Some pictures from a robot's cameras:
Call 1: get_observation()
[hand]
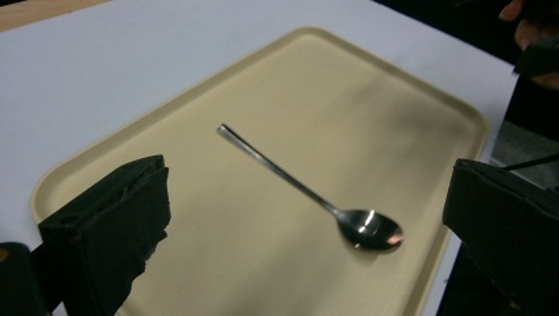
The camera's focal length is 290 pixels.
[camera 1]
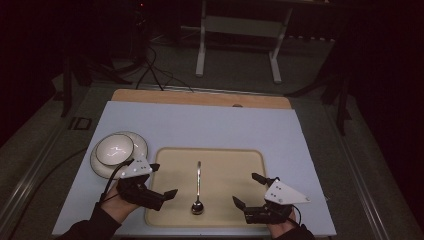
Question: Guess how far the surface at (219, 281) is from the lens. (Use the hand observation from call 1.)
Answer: 19.2 cm

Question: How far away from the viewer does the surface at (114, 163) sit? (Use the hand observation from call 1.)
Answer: 23.4 cm

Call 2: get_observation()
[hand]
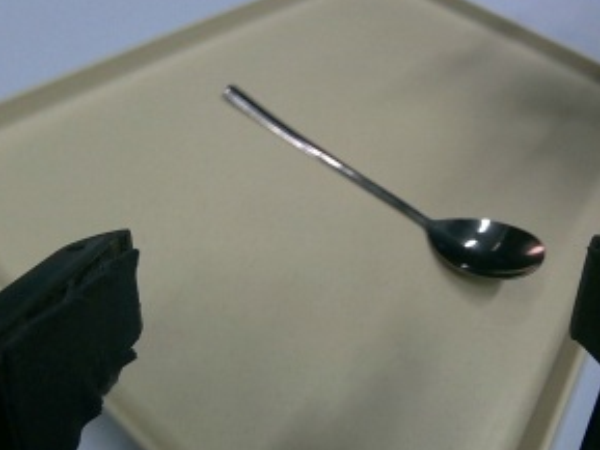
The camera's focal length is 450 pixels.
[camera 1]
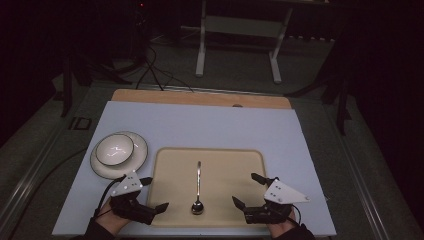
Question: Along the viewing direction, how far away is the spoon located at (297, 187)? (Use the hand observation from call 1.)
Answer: 24.7 cm

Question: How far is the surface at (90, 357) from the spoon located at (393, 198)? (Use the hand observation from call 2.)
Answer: 17.4 cm

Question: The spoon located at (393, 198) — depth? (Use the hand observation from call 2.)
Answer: 22.3 cm

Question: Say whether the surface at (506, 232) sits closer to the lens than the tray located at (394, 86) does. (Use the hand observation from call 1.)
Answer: yes

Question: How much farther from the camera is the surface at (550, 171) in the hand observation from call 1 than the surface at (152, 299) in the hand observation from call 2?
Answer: 102.7 cm

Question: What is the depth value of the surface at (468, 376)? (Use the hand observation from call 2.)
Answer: 17.0 cm

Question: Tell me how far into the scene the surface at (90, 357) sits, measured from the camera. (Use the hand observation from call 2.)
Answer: 7.2 cm

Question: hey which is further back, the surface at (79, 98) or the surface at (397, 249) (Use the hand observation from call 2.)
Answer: the surface at (79, 98)

